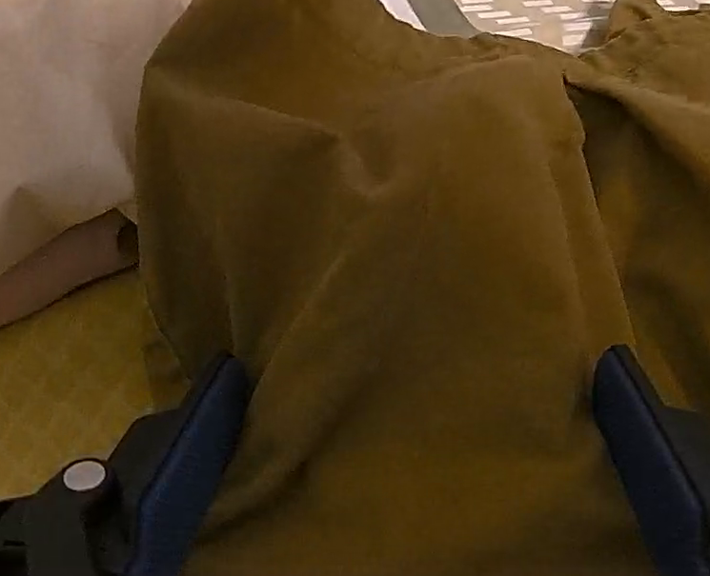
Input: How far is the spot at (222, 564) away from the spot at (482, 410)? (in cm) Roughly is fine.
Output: 6cm
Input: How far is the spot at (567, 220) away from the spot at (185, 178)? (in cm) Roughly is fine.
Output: 8cm
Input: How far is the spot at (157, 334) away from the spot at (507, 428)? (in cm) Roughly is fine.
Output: 11cm
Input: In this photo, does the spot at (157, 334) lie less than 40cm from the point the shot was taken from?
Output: yes
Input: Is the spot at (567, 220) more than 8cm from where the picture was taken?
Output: yes
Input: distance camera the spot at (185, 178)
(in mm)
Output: 122mm
